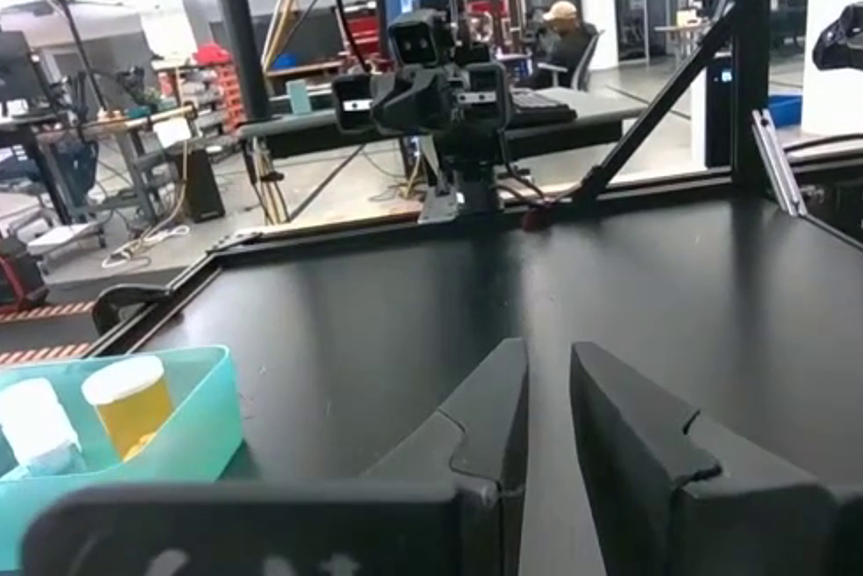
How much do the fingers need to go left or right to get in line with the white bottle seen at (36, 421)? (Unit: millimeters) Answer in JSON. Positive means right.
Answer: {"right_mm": -314}
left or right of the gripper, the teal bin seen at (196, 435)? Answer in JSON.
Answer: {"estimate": "left"}
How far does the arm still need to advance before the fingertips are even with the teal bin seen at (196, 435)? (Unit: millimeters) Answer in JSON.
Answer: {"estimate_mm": 186}
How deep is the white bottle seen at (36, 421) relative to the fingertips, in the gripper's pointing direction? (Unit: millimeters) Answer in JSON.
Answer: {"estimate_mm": 215}
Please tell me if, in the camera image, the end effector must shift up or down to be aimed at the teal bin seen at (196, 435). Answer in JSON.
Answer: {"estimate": "down"}
